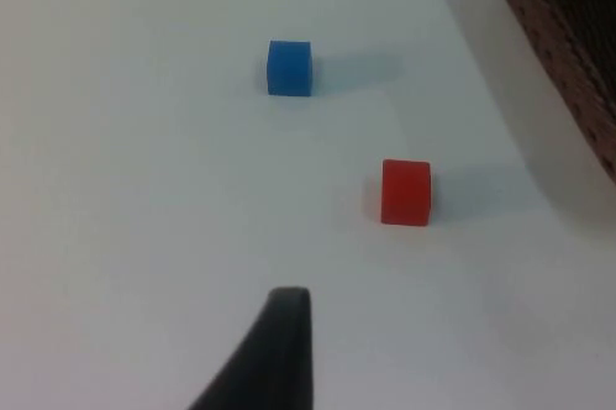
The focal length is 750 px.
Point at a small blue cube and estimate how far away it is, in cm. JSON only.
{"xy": [290, 72], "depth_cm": 52.1}
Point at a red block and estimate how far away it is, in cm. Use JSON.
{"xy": [405, 178], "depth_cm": 45.5}
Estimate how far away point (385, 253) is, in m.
0.452
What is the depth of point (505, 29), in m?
0.584
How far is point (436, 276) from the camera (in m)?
0.443
